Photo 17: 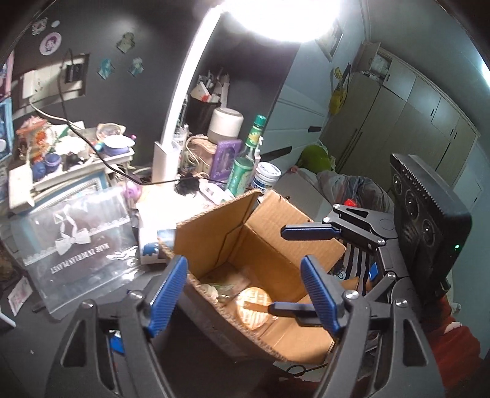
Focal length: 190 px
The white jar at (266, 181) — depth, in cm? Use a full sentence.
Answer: The image puts the white jar at (266, 181) at a depth of 53.1 centimetres.
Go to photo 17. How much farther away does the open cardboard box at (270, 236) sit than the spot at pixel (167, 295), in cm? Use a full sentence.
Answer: The front-to-back separation from the spot at pixel (167, 295) back to the open cardboard box at (270, 236) is 19.4 centimetres.
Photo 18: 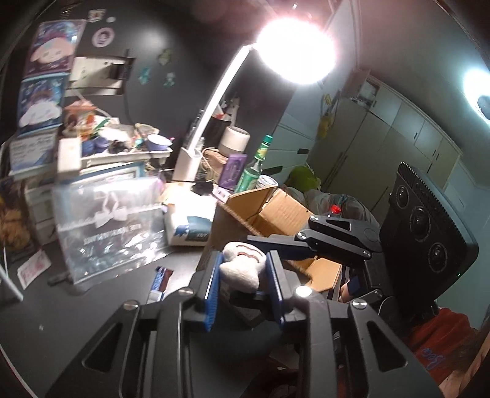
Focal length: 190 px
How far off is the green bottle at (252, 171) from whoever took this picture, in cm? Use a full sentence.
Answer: The green bottle at (252, 171) has a depth from the camera of 52.8 centimetres.
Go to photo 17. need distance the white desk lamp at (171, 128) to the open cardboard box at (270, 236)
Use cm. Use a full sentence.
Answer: The straight-line distance between the white desk lamp at (171, 128) and the open cardboard box at (270, 236) is 28.9 centimetres.
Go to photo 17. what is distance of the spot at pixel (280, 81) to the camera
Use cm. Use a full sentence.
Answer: The range from the camera to the spot at pixel (280, 81) is 41.7 centimetres.
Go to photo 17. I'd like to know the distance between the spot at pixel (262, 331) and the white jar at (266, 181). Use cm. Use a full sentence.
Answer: Measured point to point, the spot at pixel (262, 331) and the white jar at (266, 181) are 38.9 centimetres apart.
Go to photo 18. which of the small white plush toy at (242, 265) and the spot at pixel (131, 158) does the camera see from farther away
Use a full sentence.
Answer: Checking the small white plush toy at (242, 265) against the spot at pixel (131, 158), the farther from the camera turns out to be the spot at pixel (131, 158).
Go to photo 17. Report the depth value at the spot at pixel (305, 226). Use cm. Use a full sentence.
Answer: The camera is separated from the spot at pixel (305, 226) by 18.3 centimetres.
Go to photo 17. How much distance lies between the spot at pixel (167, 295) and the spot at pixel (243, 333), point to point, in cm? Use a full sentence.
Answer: Going straight from the spot at pixel (167, 295) to the spot at pixel (243, 333) covers 6.7 centimetres.
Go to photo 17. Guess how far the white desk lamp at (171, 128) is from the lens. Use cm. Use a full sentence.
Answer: The estimated depth of the white desk lamp at (171, 128) from the camera is 34.8 centimetres.
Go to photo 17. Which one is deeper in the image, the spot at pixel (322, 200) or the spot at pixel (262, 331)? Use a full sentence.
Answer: Looking at the spot at pixel (262, 331) and the spot at pixel (322, 200), the one further back is the spot at pixel (322, 200).
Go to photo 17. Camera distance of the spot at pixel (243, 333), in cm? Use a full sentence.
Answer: The image puts the spot at pixel (243, 333) at a depth of 11.5 centimetres.
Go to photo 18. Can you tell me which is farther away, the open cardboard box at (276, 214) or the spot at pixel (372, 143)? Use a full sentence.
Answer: Looking at the open cardboard box at (276, 214) and the spot at pixel (372, 143), the one further back is the spot at pixel (372, 143).
